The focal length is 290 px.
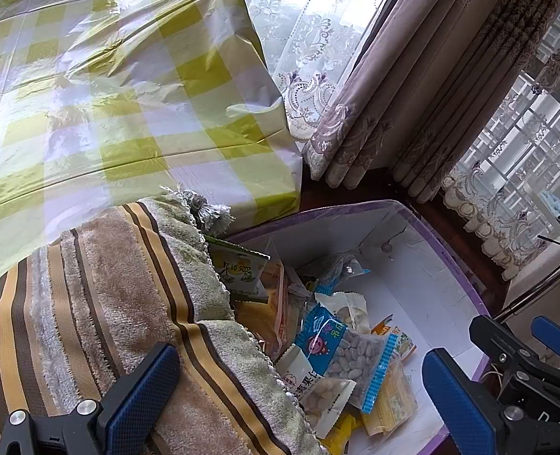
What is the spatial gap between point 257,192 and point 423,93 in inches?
48.39

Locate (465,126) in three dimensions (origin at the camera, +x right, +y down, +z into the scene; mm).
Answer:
(921, -548, 1211)

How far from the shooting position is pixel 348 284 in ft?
1.348

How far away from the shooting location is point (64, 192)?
18.6 cm

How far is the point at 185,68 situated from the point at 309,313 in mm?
326

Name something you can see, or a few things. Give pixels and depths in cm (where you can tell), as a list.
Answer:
- striped cushion (115, 315): 10.3 cm
- yellow checked plastic cloth (68, 93)
- nut bag (347, 357): 25.4 cm

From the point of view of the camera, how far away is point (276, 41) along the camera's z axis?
84.7 centimetres

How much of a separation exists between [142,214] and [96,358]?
3.52 inches

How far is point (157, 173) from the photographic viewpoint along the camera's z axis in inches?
9.15

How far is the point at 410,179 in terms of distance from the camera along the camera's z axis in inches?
60.79

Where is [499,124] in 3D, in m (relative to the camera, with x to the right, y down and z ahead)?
(1.195, -0.625, 1.222)

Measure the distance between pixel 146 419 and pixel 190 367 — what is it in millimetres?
33

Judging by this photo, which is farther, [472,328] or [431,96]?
[431,96]

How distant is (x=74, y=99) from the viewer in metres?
0.268

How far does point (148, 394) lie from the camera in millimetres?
77

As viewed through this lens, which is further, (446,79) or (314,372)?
(446,79)

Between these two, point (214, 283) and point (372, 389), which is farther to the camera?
point (372, 389)

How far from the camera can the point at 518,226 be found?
124.5cm
